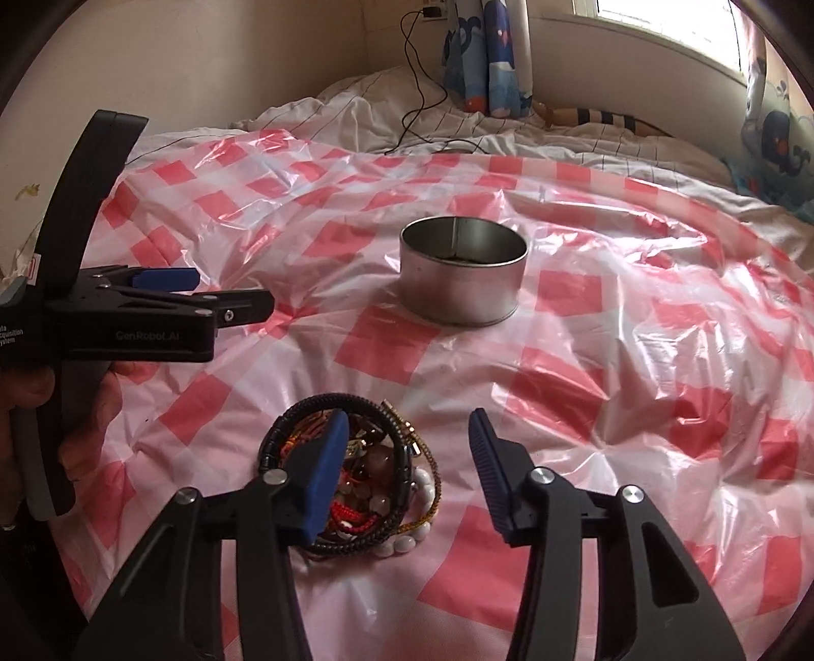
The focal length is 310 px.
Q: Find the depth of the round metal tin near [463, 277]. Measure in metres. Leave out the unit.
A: 0.197
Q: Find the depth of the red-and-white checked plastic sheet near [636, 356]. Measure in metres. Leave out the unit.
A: 0.165
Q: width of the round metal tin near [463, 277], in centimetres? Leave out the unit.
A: 8.9
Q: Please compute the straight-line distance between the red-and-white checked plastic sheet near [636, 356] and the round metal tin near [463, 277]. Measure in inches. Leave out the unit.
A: 5.1
